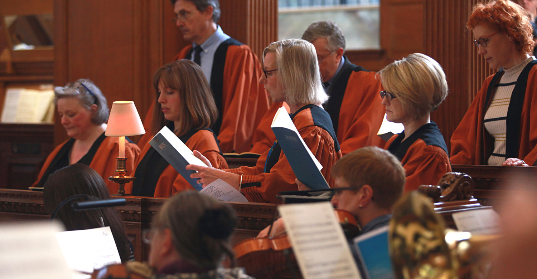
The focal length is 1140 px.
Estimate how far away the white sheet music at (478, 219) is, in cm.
371.1
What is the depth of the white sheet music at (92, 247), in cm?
412.9
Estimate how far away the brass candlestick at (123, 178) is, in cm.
639.5
